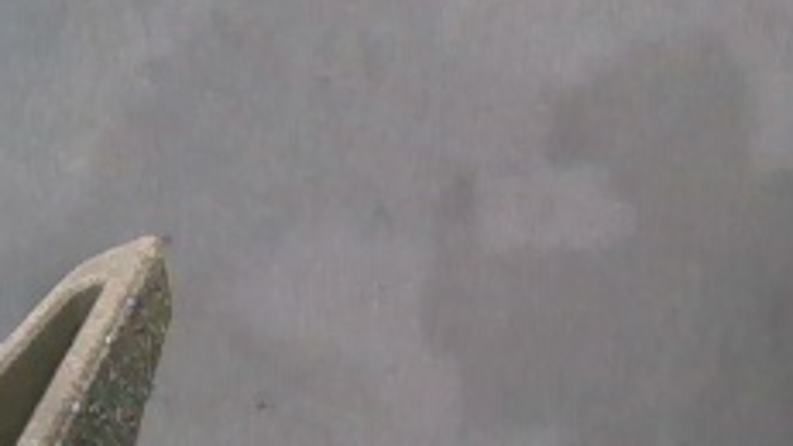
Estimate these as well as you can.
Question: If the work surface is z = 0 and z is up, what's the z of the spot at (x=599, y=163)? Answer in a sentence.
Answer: Its height is 0.0 inches.

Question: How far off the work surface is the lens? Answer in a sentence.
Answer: The camera is at 12.9 inches.

